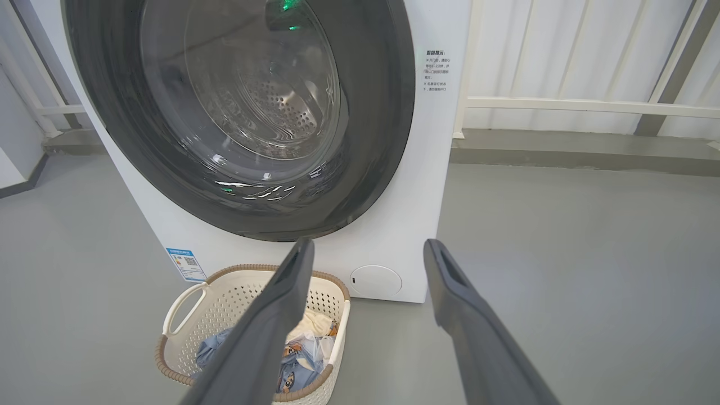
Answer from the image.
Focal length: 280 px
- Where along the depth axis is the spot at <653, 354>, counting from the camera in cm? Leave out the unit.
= 47.0
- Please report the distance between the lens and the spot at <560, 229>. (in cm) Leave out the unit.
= 76.9
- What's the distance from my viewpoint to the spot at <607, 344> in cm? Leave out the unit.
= 49.5
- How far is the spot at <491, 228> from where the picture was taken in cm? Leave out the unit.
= 79.3
